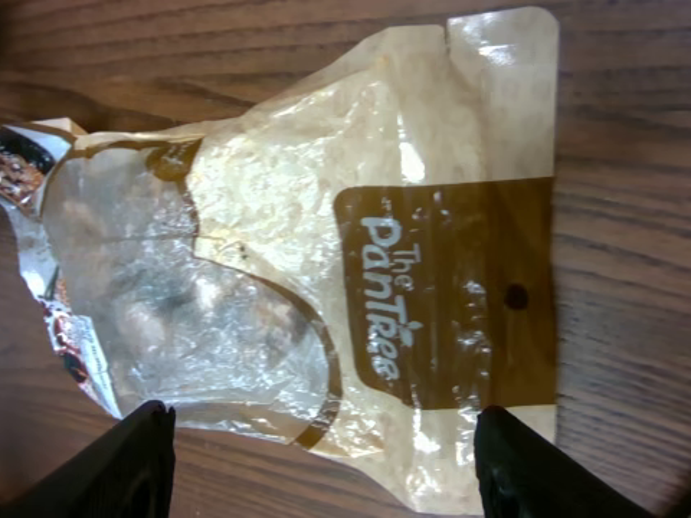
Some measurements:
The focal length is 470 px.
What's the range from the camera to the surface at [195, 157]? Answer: About 0.146 m.
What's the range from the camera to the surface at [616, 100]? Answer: About 0.119 m.
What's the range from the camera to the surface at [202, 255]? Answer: About 0.157 m.
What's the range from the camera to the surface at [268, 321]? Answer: About 0.156 m.
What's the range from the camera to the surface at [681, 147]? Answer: About 0.117 m.
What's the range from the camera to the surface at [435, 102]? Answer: About 0.126 m.
